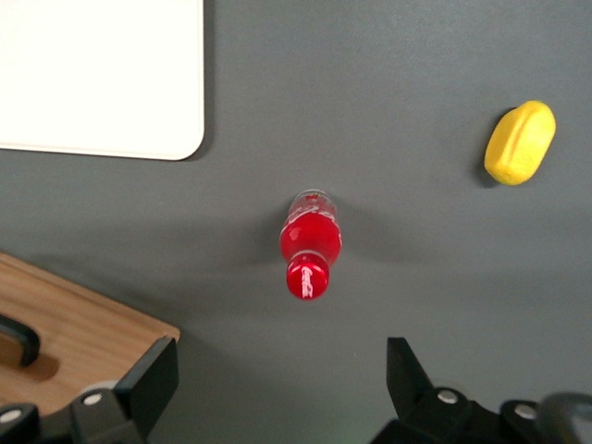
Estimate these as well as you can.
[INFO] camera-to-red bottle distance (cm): 27.0
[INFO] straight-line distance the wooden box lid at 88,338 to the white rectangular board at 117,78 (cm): 27.2
